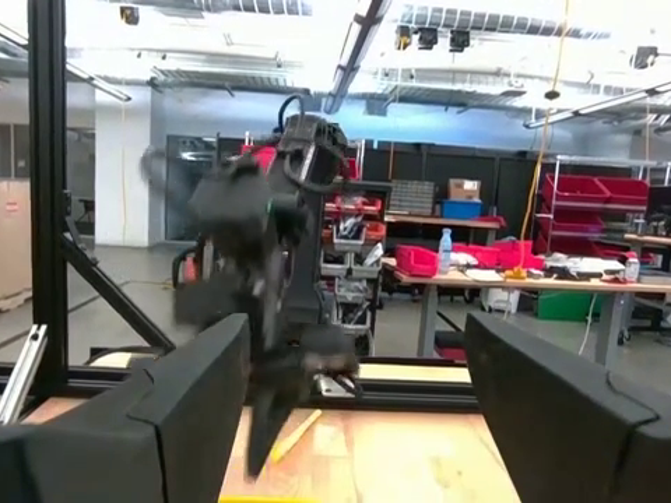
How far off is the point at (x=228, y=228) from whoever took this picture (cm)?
32.3 cm.
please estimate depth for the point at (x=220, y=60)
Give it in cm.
492.6 cm.
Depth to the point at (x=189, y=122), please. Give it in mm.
5120 mm.
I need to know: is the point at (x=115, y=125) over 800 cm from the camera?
No.
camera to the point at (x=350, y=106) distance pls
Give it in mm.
5139 mm.
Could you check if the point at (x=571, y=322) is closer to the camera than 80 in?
No.
